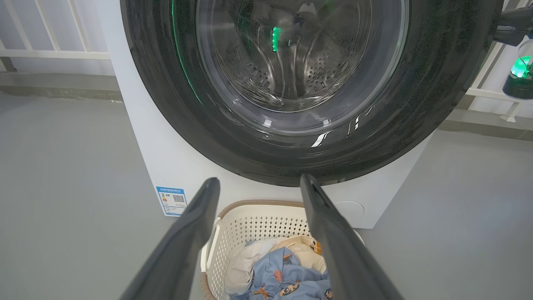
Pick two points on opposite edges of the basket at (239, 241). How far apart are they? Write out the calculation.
Real span ≈ 23.3 cm
Edge pixels: (201, 273), (291, 201)
Span in pixels = √((291 - 201)² + (273 - 201)²) = 115 px
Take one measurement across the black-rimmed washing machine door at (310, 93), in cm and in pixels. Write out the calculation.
Real span ≈ 46.8 cm
Edge pixels: (149, 93), (464, 93)
Span in pixels = 464 - 149 = 315 px
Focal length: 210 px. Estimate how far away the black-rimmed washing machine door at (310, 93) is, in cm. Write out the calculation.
Depth = focal length × real span / span in pixels = 210 × 46.8 / 315 = 31.2 cm
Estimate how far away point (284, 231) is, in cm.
51.7
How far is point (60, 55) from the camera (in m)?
1.09
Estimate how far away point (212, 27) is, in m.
0.31
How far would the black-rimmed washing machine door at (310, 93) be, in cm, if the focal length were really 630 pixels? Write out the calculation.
Depth = focal length × real span / span in pixels = 630 × 46.8 / 315 = 93.6 cm
